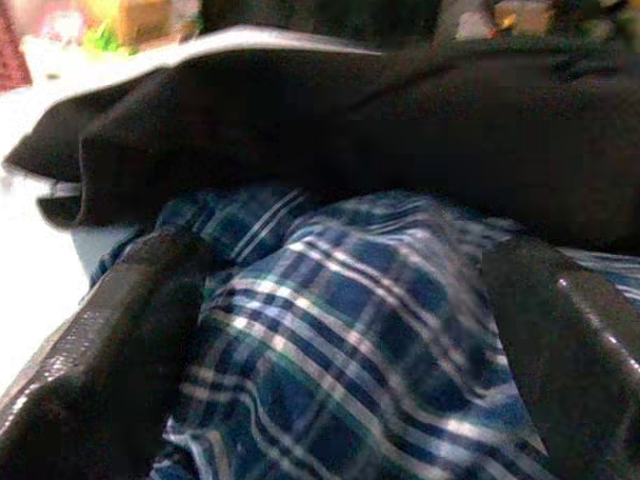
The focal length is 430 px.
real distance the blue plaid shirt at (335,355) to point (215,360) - 23 millimeters
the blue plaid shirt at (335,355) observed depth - 83 millimeters
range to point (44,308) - 182 millimeters
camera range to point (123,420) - 62 millimeters
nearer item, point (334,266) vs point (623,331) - point (623,331)
